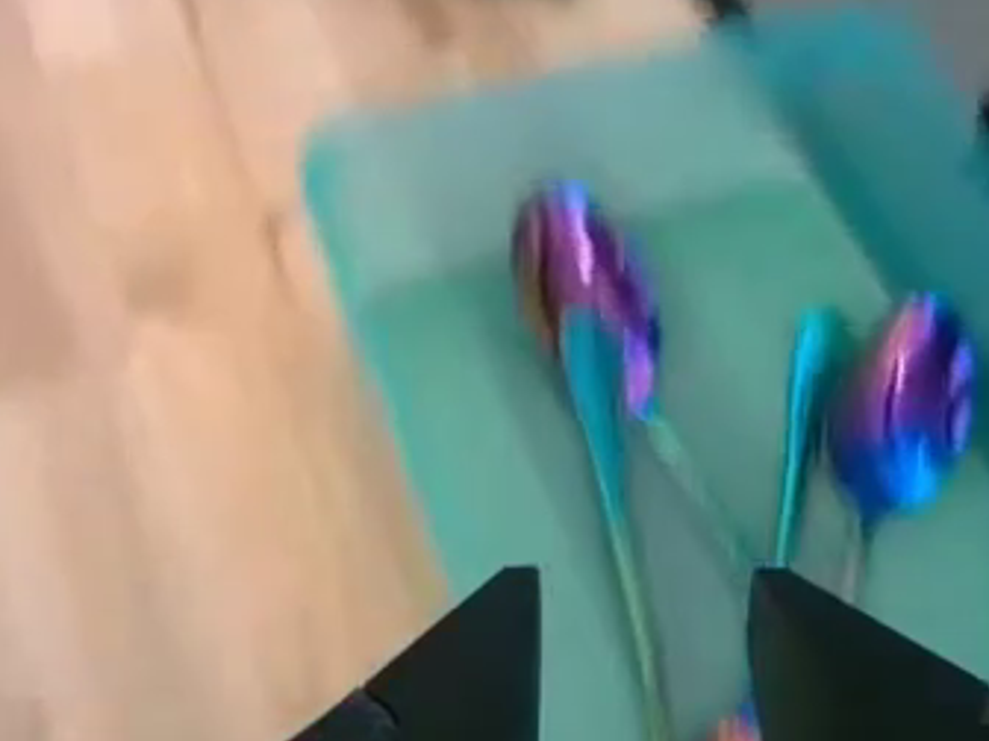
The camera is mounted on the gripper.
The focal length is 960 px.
Q: How far are you from the green tray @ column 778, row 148? Measure from the fingertips. Use metres.
A: 0.260
